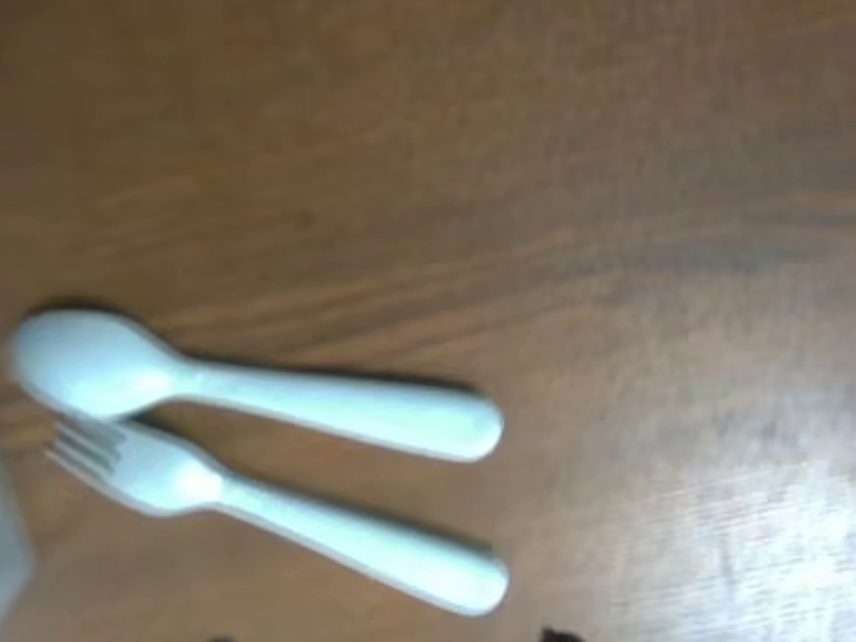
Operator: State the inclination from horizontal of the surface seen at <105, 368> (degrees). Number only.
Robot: 5
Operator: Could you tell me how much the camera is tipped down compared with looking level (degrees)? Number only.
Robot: 79
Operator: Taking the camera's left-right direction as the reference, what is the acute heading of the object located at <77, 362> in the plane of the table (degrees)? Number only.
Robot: 13
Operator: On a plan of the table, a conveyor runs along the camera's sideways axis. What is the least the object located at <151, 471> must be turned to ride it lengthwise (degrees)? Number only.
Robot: 21
